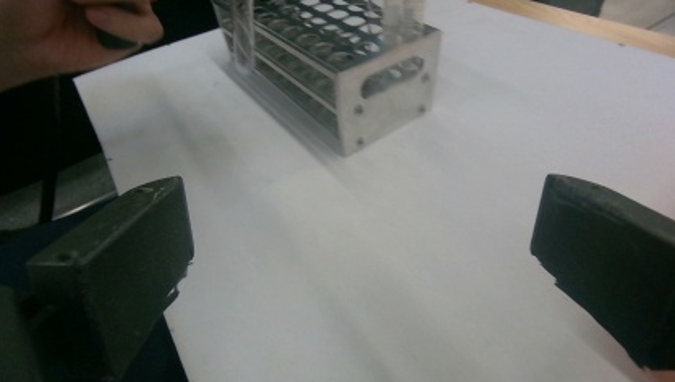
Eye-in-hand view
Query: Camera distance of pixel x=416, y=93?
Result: 29.8 cm
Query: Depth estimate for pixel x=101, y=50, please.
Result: 23.4 cm
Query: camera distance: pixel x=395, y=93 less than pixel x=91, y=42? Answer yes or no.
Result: No
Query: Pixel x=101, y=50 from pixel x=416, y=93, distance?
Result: 23.5 cm
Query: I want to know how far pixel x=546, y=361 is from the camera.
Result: 17.4 cm
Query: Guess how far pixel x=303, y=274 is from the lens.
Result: 22.1 cm
